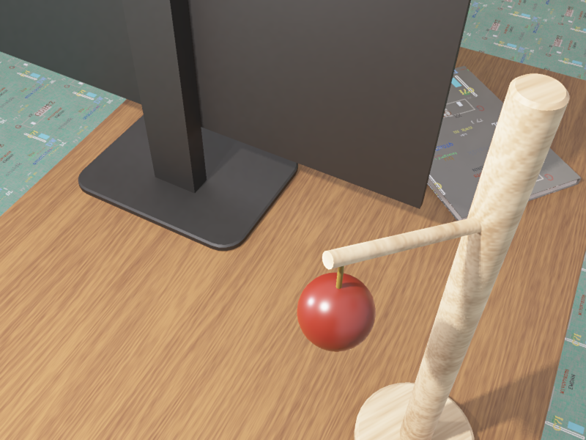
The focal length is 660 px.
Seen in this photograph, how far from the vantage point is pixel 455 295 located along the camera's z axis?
39.3 cm

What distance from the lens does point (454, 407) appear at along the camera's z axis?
22.58 inches

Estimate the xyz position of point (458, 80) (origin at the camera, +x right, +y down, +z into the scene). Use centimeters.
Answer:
(22.6, -19.1, 90.2)

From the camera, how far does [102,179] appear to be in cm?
76.1

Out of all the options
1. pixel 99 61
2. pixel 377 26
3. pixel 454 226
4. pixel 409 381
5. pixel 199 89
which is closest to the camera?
pixel 454 226

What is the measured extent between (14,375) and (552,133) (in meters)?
0.513

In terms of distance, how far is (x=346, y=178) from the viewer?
65.2 centimetres

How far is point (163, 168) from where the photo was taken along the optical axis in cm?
74.5

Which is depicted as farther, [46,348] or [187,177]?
[187,177]

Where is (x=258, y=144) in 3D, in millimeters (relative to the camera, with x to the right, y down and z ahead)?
(-35, -78, 681)

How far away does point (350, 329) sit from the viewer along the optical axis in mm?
316

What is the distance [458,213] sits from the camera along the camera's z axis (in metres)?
0.734

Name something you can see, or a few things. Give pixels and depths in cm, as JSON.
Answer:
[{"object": "ball", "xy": [336, 312], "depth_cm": 31.4}, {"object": "monitor", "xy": [252, 89], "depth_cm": 63.3}]

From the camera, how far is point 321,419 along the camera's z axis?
0.578m

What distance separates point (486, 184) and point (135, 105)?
633 millimetres

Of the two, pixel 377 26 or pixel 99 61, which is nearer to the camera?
pixel 377 26

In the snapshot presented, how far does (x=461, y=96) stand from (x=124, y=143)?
0.443 metres

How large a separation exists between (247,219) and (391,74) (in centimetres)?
25.2
